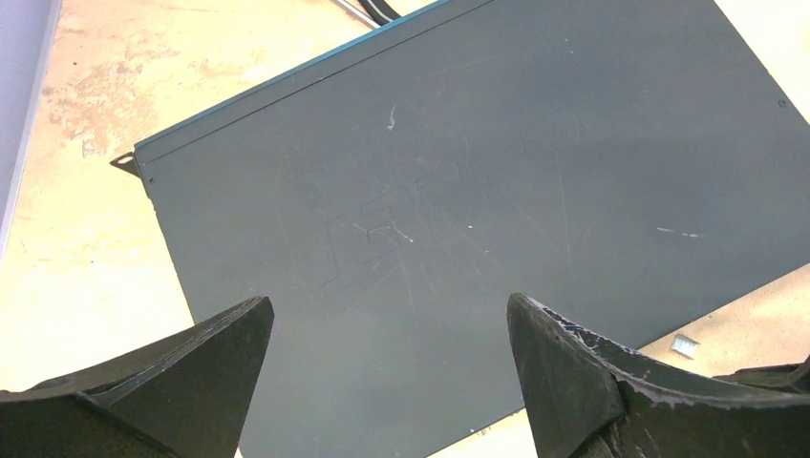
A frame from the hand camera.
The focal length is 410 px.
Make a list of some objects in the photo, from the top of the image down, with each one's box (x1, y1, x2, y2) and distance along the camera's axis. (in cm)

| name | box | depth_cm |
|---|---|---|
| dark gray metal panel | [136, 0, 810, 458] | 28.1 |
| small silver metal piece | [671, 334, 698, 359] | 29.7 |

